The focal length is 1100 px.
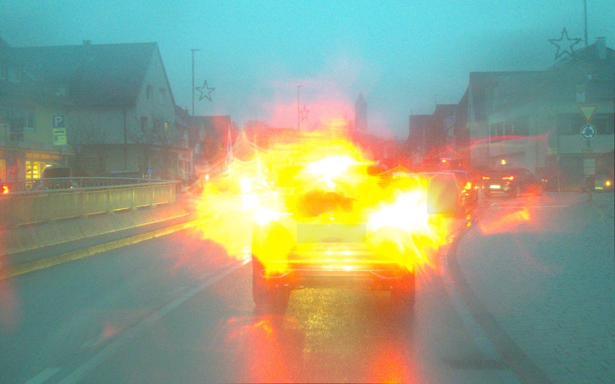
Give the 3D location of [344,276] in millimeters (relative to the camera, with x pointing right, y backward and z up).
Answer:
(395, -11237, -906)

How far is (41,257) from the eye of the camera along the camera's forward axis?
18034 mm

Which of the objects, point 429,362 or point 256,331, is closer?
point 429,362

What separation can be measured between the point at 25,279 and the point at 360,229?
6.30m

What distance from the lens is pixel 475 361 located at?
9.14m

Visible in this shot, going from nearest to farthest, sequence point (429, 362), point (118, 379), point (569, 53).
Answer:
1. point (118, 379)
2. point (429, 362)
3. point (569, 53)

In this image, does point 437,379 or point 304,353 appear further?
point 304,353

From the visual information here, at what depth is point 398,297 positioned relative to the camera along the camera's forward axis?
11190mm

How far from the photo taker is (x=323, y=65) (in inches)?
449

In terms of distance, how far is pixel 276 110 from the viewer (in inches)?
442

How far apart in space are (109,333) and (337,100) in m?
3.29

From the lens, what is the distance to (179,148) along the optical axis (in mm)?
59247

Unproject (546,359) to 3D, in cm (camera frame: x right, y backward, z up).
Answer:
(195, -888, -138)

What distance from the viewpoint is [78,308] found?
39.6 ft

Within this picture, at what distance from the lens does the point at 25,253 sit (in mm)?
18218

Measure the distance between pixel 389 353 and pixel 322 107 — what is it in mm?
3073

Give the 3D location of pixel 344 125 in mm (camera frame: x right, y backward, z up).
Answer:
(403, -11218, 631)

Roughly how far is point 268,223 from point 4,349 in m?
3.23

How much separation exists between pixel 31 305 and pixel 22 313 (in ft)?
1.86

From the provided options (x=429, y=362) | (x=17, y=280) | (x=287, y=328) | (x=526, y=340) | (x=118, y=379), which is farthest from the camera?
(x=17, y=280)

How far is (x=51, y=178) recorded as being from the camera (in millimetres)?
44630

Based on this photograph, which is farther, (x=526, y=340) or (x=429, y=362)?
(x=526, y=340)

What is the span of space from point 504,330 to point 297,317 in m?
2.12
